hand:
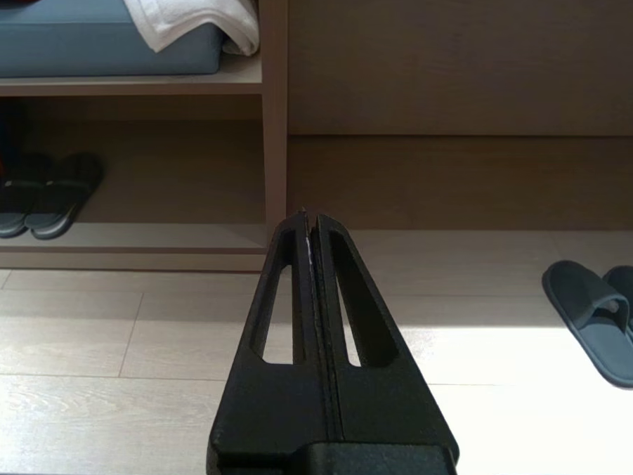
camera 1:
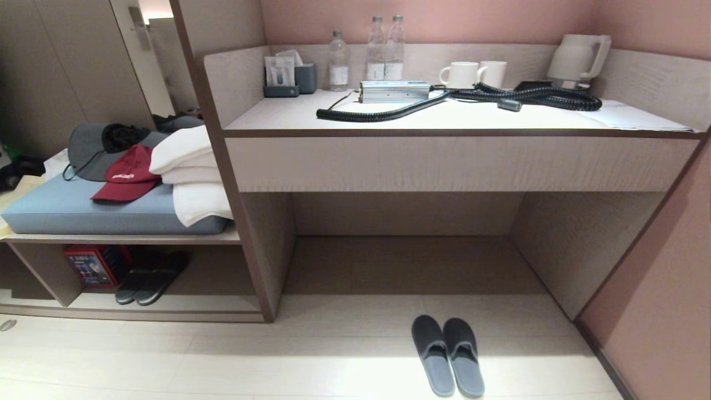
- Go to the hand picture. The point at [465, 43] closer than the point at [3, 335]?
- No.
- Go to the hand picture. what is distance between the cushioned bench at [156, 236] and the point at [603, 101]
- 48.0 inches.
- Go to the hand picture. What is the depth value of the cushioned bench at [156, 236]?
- 36.8 inches.
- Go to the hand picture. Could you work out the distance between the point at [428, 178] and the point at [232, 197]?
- 20.5 inches.
